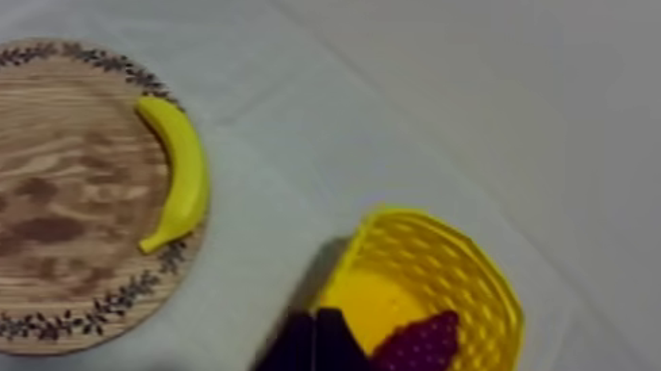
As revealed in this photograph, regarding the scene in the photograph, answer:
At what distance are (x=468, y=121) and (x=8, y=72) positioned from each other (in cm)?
49.9

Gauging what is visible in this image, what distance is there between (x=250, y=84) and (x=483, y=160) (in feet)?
0.940

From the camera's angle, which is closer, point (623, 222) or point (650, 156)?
point (650, 156)

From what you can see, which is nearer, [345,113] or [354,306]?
[354,306]

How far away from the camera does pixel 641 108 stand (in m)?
0.478

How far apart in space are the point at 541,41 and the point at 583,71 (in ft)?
0.178

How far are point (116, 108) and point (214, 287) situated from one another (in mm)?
192

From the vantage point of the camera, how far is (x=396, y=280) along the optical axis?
49.7cm

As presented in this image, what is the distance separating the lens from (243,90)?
537mm

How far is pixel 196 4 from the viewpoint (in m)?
0.566

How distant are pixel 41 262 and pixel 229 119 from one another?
0.230 m

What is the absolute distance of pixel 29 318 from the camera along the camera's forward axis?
0.342 meters

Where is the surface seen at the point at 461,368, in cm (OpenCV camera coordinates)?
(11.9, 16.5, 44.5)

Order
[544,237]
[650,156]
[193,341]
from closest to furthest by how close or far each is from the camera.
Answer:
[193,341] < [650,156] < [544,237]

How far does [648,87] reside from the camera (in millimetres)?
463

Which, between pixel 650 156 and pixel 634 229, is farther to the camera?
pixel 634 229

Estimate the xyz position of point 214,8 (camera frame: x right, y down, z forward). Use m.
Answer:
(-0.134, -0.205, 0.575)

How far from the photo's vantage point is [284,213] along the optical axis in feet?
1.614

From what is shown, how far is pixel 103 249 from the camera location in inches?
15.73

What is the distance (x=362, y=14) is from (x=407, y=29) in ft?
0.189

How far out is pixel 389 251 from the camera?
1.527ft

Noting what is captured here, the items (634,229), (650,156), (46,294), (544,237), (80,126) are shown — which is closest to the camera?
(46,294)

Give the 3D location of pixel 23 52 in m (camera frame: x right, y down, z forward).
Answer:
(-0.299, -0.132, 0.439)
